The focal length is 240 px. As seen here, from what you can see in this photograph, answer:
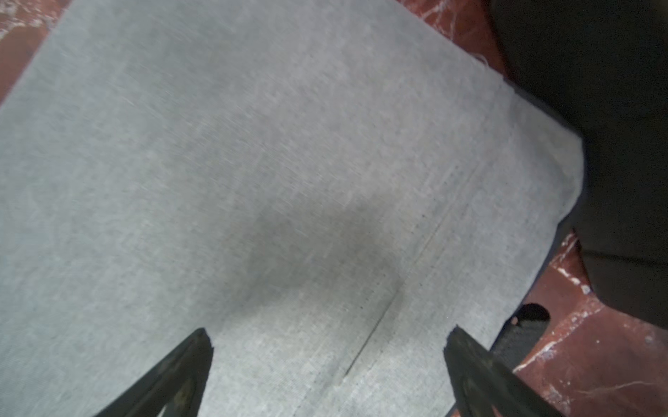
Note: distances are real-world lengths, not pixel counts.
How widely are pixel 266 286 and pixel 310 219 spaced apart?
40 millimetres

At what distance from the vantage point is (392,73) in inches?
5.21

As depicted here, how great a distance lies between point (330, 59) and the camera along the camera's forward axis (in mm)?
128

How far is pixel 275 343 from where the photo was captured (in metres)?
0.124

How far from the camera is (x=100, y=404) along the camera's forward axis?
0.385ft

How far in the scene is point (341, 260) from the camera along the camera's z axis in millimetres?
127

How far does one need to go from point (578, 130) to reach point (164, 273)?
23.7cm

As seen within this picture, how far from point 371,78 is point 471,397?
0.138m

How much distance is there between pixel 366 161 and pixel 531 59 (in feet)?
0.403

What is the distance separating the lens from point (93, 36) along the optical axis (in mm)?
122

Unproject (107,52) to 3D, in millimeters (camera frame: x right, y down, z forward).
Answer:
(-121, -77, 122)

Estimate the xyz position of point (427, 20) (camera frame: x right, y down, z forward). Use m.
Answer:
(0.066, -0.125, 0.170)

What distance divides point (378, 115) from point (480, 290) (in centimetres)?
10.5

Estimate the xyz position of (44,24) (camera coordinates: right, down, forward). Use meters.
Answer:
(-0.198, -0.118, 0.156)

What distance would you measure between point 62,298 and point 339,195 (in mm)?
148

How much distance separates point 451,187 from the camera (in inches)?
5.24

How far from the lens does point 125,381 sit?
0.118 metres

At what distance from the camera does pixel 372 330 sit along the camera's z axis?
12.8 centimetres
